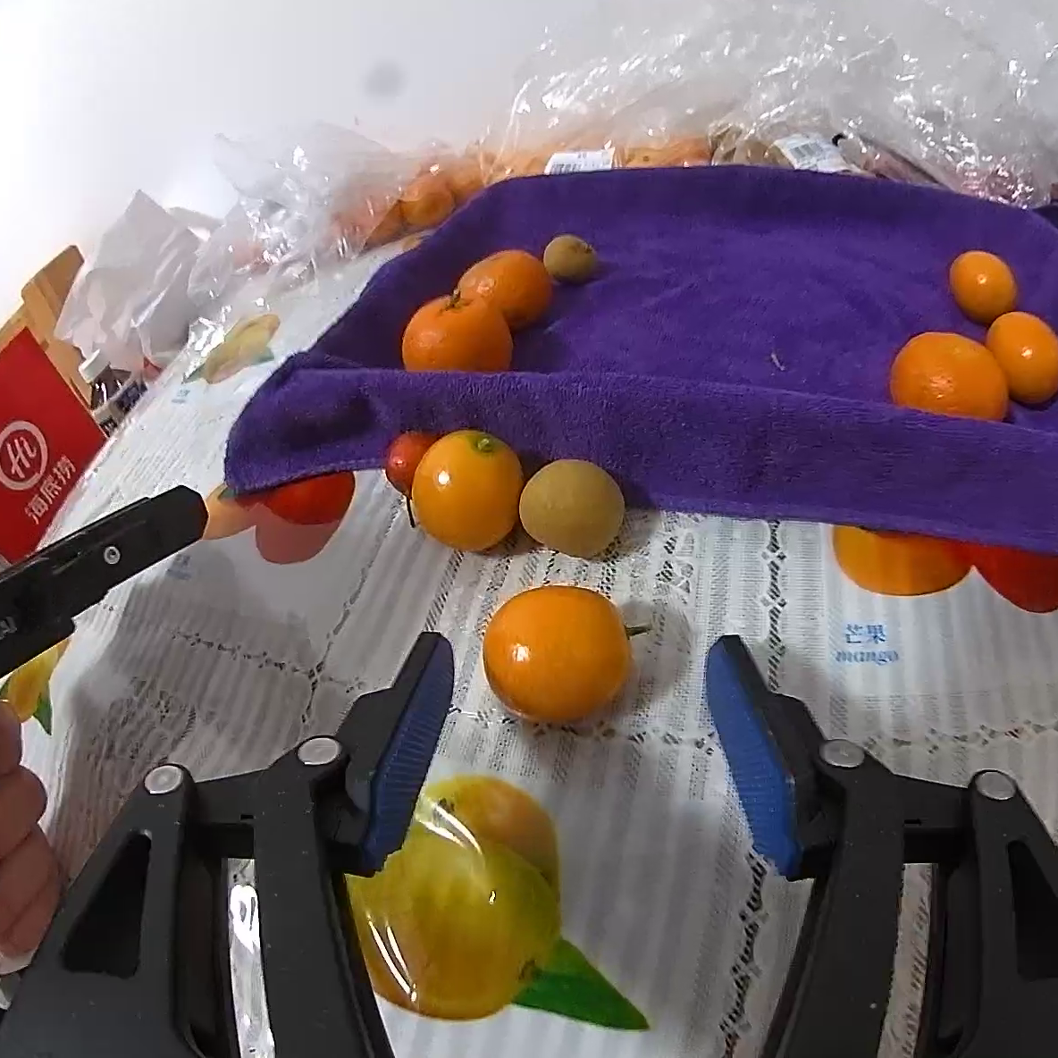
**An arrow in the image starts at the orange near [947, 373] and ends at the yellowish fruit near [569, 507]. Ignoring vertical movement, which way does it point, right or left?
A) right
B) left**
B

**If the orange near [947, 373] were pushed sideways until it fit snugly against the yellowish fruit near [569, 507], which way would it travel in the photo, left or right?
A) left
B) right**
A

